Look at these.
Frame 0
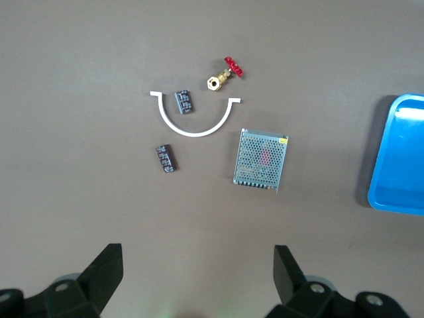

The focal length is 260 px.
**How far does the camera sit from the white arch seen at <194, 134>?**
0.578 m.

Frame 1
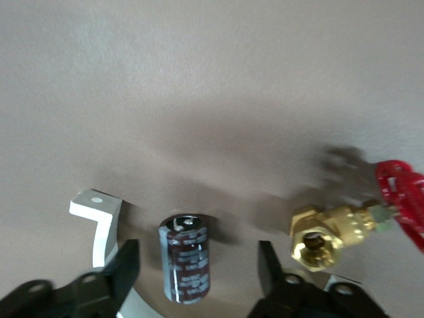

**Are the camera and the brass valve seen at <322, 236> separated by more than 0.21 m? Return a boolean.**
False

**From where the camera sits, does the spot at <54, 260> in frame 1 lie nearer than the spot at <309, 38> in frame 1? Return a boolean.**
False

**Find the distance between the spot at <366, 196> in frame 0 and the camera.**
0.615 m.

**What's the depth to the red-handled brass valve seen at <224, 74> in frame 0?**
0.542 m.

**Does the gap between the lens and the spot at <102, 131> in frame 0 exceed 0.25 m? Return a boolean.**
True

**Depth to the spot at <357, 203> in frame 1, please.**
0.163 m.

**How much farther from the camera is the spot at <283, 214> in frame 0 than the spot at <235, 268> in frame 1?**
0.452 m.

